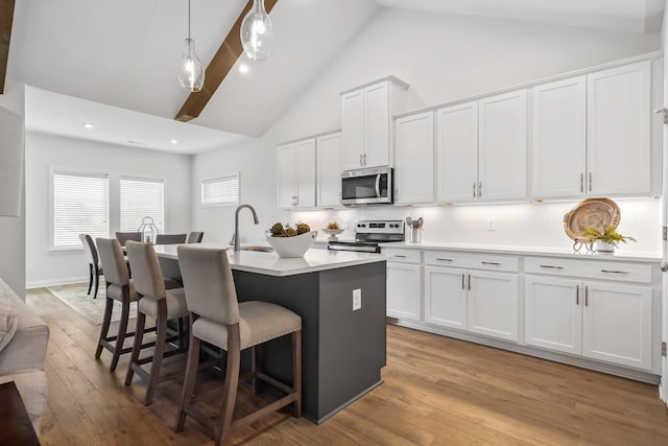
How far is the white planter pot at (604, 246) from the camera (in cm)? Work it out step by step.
Endpoints: (593, 244), (614, 250)
Real size ~ 17.3 cm
Size in the image = sqrt((614 - 593)**2 + (250 - 244)**2) = 22 px
Focal length ~ 350 px
Depth = focal length * real size / size in the image = 350 * 17.3 / 22 = 275.2 cm
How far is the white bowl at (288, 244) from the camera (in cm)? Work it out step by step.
Endpoints: (266, 239), (315, 237)
Real size ~ 32.2 cm
Size in the image = sqrt((315 - 266)**2 + (239 - 237)**2) = 49 px
Depth = focal length * real size / size in the image = 350 * 32.2 / 49 = 230.0 cm
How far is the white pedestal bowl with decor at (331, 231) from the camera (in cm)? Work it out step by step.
Endpoints: (327, 240), (342, 229)
Real size ~ 26.1 cm
Size in the image = sqrt((342 - 327)**2 + (240 - 229)**2) = 19 px
Depth = focal length * real size / size in the image = 350 * 26.1 / 19 = 480.8 cm
